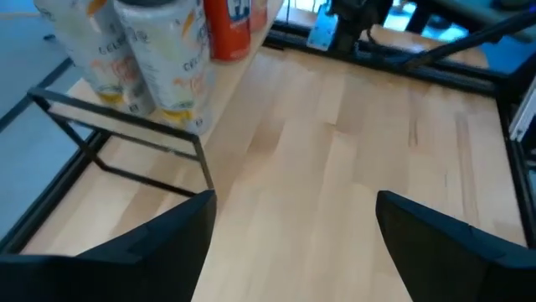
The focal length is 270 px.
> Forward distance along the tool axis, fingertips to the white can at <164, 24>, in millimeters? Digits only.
117
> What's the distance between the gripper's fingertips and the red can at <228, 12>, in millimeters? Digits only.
278
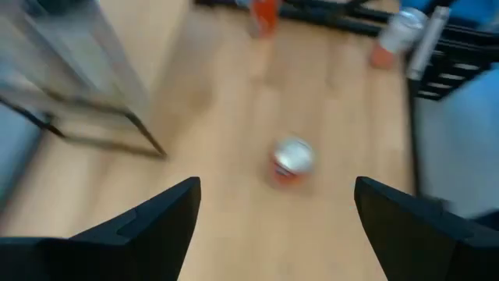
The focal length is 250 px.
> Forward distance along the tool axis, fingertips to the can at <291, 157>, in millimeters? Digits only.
246
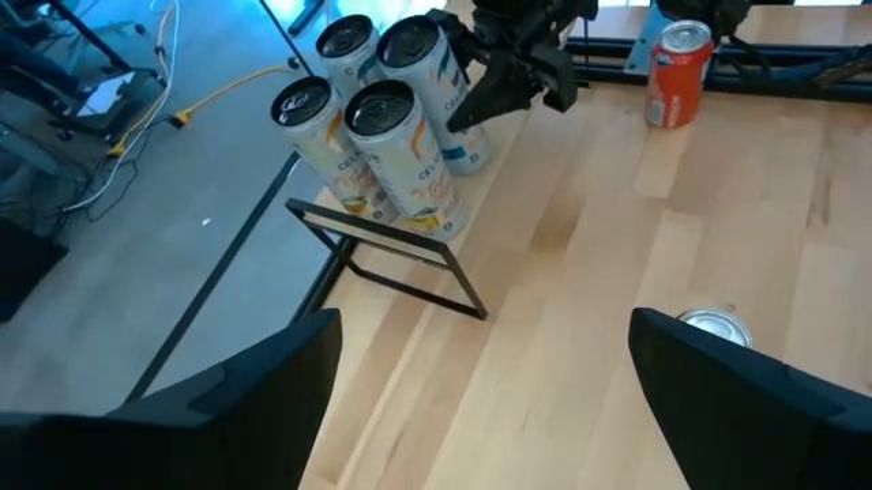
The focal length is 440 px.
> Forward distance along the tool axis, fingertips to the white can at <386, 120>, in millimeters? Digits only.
226
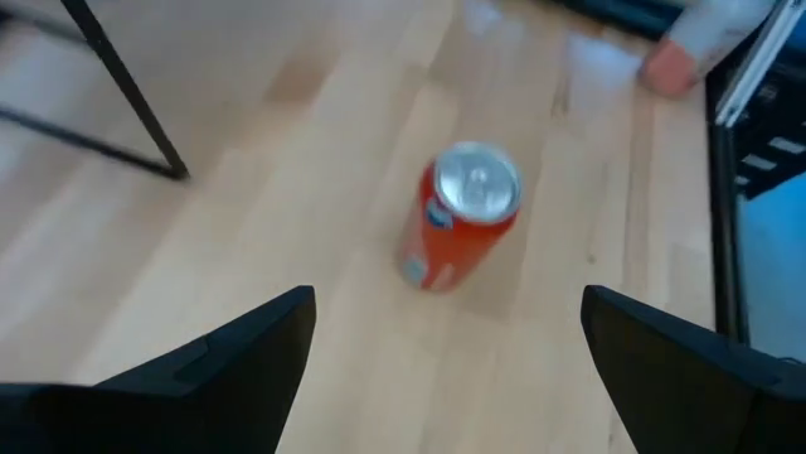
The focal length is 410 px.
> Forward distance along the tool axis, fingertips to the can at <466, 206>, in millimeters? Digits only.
126
